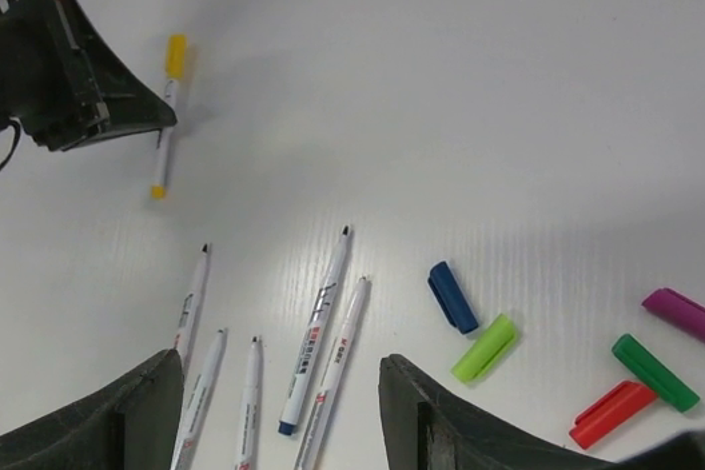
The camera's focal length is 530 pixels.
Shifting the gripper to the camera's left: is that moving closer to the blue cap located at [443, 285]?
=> No
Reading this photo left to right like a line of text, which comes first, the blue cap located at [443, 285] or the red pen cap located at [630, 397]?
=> The blue cap
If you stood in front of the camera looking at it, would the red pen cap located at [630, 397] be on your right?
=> No
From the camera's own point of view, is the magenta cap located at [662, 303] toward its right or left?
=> Right
